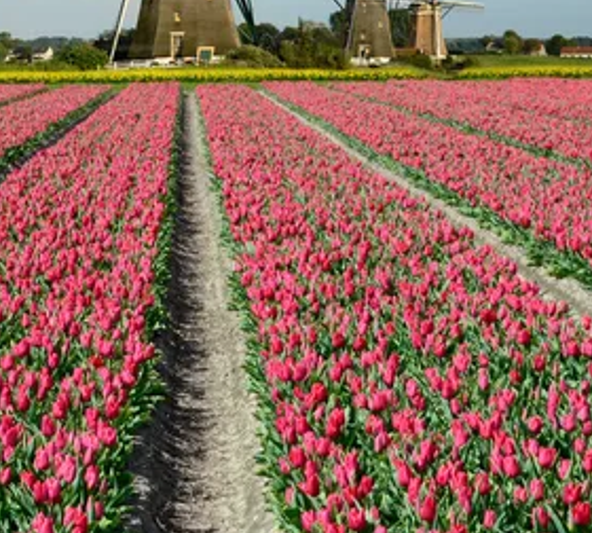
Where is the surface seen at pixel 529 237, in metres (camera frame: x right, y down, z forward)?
(2.93, -0.39, 13.64)

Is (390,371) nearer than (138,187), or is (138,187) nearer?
(390,371)

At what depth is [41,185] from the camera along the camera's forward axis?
52.0ft

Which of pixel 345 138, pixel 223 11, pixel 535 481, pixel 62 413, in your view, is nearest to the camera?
pixel 535 481

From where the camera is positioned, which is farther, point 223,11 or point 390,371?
point 223,11

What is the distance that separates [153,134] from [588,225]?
43.1 feet

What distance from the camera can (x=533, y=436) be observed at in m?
6.27

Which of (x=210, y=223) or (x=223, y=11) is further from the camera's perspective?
(x=223, y=11)

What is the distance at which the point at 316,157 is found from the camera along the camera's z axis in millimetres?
19651

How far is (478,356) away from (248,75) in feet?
165

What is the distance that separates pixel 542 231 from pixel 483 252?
2.26 meters

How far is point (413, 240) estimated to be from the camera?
1192 cm

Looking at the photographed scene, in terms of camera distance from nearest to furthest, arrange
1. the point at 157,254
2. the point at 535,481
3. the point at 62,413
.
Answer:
the point at 535,481 → the point at 62,413 → the point at 157,254

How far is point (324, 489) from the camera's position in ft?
18.2

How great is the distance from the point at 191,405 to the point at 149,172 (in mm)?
8978

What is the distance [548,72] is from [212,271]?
165 feet

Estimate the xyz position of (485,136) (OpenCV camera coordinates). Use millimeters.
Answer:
(4440, -3098, 25039)

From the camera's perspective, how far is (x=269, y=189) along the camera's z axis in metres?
15.4

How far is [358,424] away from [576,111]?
27525 millimetres

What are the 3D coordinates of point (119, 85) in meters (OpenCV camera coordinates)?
(-8.51, -8.71, 49.27)

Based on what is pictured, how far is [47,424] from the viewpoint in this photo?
20.5 ft

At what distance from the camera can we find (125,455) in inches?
259

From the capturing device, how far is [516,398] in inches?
266
